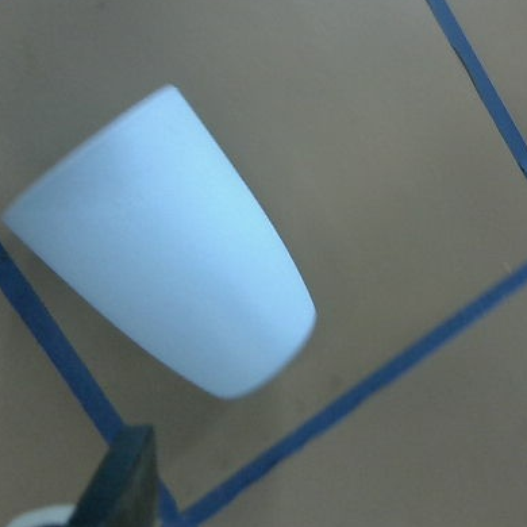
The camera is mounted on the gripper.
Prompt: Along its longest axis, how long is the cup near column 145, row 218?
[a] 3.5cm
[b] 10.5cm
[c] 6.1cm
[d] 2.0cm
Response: [b] 10.5cm

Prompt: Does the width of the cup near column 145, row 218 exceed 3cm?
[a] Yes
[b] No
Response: [a] Yes

